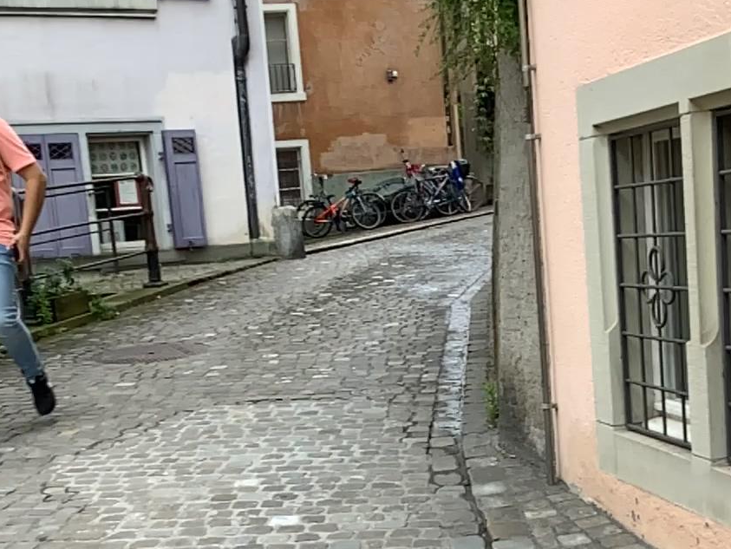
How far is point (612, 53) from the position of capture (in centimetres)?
392

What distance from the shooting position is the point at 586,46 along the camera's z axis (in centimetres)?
412

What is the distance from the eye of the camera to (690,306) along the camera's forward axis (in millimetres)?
3612

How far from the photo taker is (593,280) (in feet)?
14.2

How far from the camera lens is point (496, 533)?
14.0 ft

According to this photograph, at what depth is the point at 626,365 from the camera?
4.20 m
